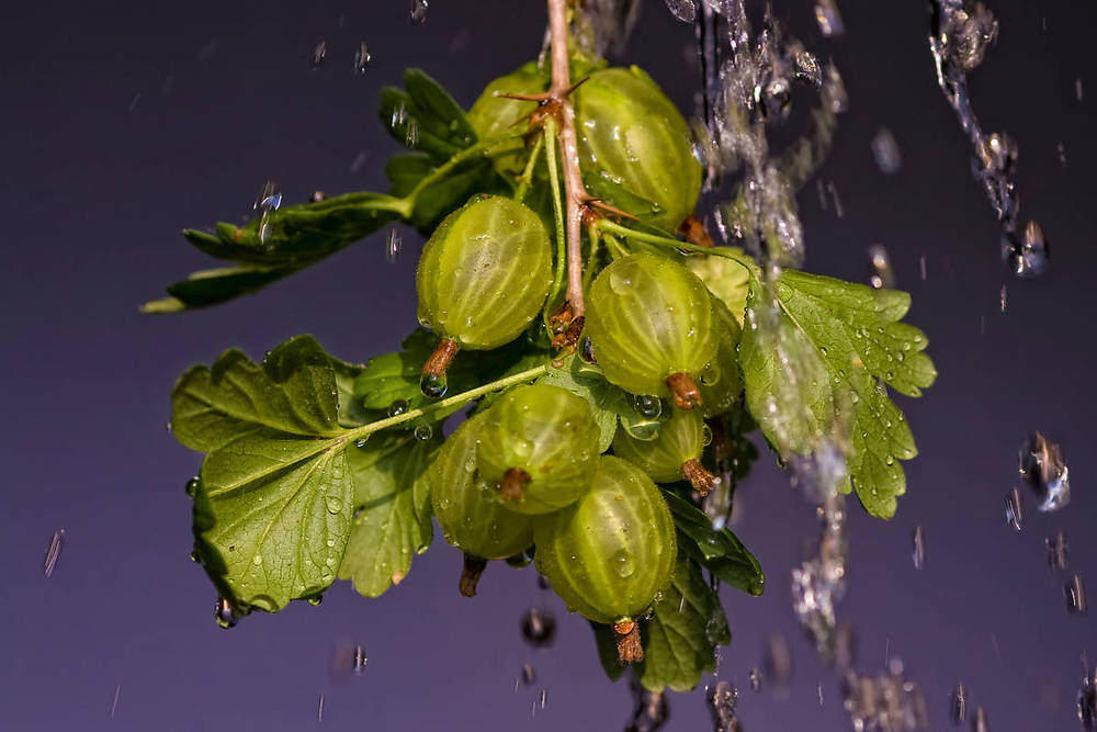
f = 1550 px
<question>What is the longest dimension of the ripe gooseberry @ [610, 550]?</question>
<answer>2.3cm</answer>
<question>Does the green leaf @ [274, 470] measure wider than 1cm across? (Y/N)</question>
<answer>Y</answer>
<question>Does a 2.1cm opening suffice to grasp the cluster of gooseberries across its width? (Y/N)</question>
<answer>N</answer>
